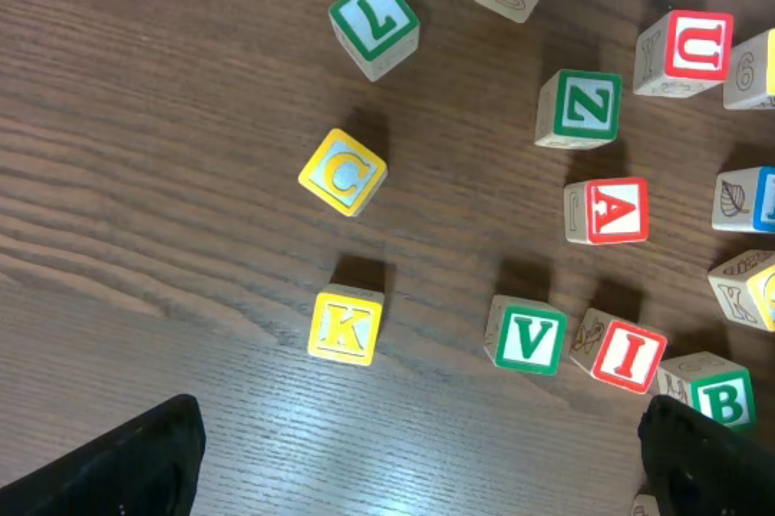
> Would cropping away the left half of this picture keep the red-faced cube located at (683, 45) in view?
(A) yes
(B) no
A
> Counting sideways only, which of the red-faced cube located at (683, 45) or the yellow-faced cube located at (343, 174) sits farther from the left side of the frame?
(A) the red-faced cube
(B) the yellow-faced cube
A
